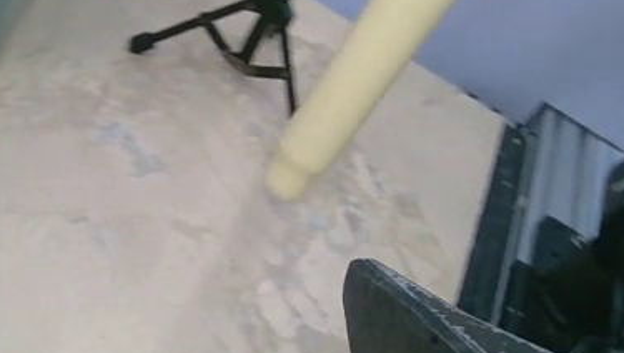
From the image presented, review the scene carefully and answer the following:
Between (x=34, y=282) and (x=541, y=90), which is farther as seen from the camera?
(x=541, y=90)

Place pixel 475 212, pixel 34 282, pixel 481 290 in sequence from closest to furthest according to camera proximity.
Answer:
pixel 34 282 → pixel 481 290 → pixel 475 212

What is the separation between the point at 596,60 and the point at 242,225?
0.46m

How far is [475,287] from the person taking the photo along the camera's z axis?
598mm

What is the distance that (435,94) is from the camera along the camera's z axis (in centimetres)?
76.9

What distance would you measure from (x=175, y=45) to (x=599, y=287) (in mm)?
381

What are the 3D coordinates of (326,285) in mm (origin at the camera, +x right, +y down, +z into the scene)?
(8, 77, 522)

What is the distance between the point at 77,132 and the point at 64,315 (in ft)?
0.50

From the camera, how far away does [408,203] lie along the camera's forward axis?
0.63 metres

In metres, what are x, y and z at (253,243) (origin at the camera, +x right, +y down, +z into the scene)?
(-0.043, 0.048, 0.514)

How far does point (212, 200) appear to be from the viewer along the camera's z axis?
0.52 m

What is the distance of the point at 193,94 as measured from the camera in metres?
0.59

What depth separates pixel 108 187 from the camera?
1.584ft

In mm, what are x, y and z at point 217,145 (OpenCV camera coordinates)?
(-76, -24, 563)

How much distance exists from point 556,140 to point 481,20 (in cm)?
14.7

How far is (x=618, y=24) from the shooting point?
30.41 inches

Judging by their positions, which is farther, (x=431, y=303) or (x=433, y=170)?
(x=433, y=170)

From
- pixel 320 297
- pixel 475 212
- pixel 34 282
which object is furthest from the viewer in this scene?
pixel 475 212

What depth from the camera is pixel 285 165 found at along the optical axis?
387 mm

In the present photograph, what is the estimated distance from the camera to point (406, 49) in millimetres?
358

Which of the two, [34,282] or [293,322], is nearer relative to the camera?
[34,282]

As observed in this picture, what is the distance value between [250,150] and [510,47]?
36.9cm

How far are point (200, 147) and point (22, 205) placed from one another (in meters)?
0.16
